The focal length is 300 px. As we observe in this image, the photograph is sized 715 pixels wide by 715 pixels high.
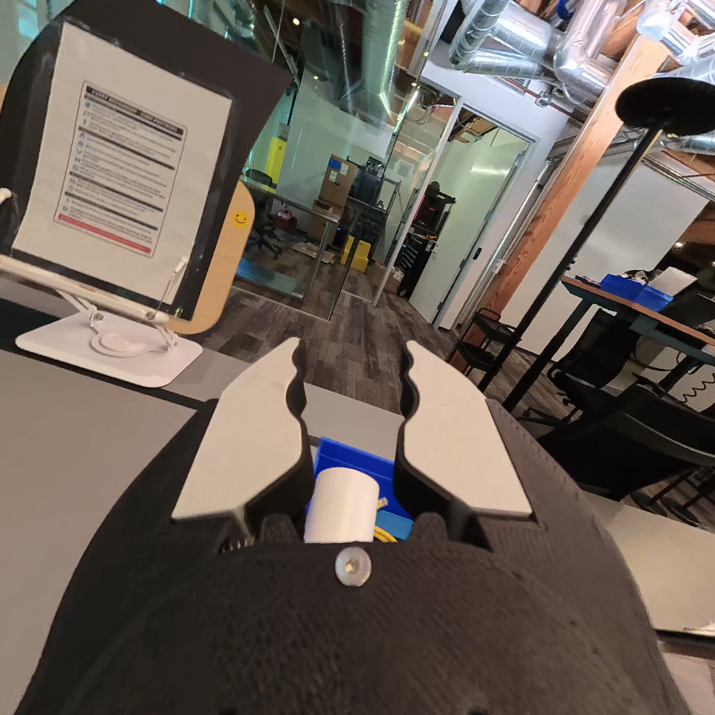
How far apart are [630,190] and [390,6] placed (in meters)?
3.73

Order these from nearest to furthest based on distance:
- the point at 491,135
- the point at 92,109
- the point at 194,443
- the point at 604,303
1. the point at 194,443
2. the point at 92,109
3. the point at 604,303
4. the point at 491,135

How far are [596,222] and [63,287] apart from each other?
1957 mm

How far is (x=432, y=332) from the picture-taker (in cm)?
409.0

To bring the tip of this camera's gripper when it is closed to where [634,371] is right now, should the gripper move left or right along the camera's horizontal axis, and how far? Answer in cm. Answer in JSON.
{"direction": "right", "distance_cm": 241.3}

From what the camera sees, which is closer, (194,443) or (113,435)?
(194,443)

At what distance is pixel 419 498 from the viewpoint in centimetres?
7.1

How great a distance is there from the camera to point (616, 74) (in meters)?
2.10

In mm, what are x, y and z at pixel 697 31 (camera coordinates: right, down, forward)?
(2363, -2265, 2086)

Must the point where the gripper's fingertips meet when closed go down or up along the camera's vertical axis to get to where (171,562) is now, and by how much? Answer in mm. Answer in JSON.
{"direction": "down", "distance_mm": 44}

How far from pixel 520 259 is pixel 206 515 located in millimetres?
3047

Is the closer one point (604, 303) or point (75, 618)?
point (75, 618)

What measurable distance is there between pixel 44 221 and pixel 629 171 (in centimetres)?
201.8

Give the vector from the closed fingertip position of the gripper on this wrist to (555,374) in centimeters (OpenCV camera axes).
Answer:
(162.4, 14.8, 230.9)

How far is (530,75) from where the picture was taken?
2.71 meters

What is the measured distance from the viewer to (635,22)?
7.094 feet

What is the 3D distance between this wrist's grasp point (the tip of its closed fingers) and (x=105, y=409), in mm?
457

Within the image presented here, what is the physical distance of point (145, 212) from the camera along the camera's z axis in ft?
1.34

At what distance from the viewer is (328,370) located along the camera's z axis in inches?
85.77

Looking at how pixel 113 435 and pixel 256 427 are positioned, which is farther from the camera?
pixel 113 435

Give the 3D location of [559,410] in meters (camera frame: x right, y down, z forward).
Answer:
(2.251, 0.591, 3.342)

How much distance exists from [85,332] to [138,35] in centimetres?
44.8

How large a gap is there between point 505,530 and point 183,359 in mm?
626

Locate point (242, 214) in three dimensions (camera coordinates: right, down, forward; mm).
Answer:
(-163, -203, 426)

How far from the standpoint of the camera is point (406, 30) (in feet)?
11.80

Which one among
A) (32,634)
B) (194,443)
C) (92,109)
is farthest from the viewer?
(92,109)

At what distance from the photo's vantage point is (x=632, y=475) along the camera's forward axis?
0.89m
